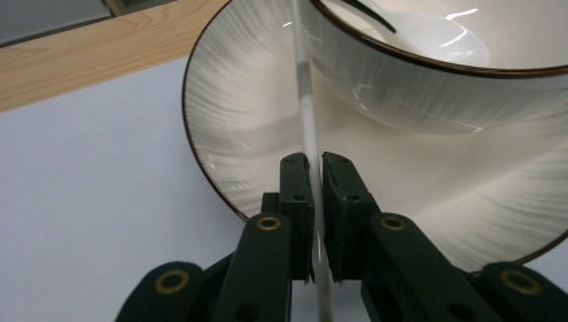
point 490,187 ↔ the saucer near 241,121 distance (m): 0.116
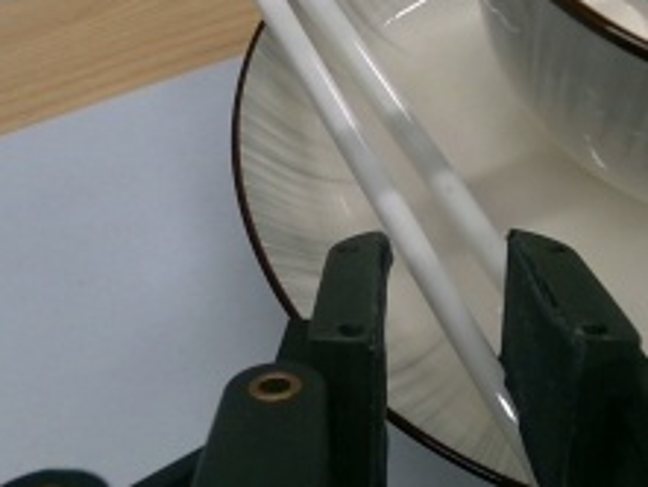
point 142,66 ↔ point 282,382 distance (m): 0.187
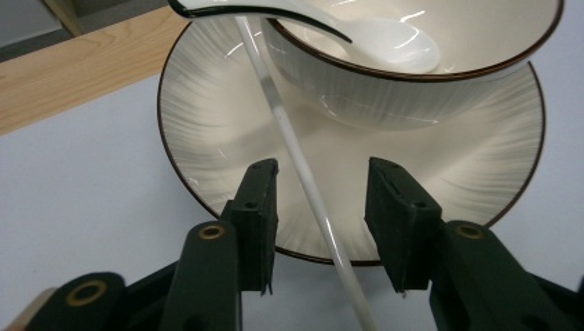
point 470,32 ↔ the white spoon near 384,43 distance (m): 0.038
